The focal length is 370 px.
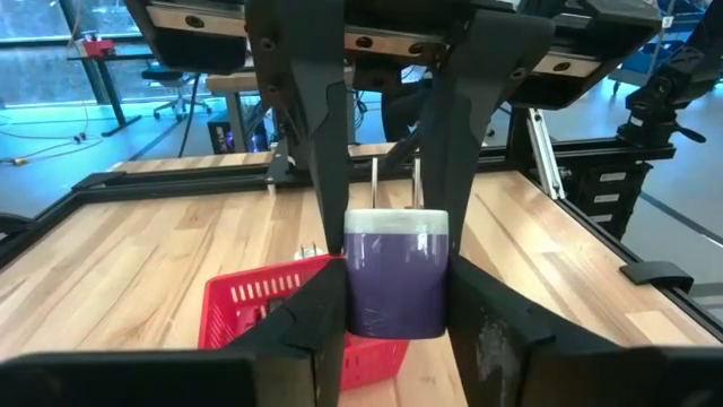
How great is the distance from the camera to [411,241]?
97 mm

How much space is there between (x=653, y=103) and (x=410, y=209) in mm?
700

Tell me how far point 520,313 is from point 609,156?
2.254 feet

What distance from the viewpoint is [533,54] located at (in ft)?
0.41

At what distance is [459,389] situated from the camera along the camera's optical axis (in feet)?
0.91

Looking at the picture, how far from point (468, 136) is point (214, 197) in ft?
1.79

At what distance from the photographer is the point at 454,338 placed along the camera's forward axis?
93 millimetres

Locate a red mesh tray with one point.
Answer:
[377,360]

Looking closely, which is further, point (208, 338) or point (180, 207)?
point (180, 207)

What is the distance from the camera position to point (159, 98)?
173.48 inches

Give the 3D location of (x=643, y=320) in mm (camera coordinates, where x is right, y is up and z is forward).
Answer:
(254, -103, 329)

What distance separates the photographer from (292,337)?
6.1cm

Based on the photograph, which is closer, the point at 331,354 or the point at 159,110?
the point at 331,354

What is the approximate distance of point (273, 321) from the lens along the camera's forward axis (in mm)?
67

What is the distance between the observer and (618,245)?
1.412 ft

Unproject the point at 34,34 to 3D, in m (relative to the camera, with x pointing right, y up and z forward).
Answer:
(-3.527, 1.845, 3.887)

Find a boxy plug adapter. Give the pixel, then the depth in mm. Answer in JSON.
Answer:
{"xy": [394, 284], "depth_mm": 96}

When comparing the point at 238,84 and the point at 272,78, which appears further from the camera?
the point at 238,84

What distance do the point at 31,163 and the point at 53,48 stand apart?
1.63 metres
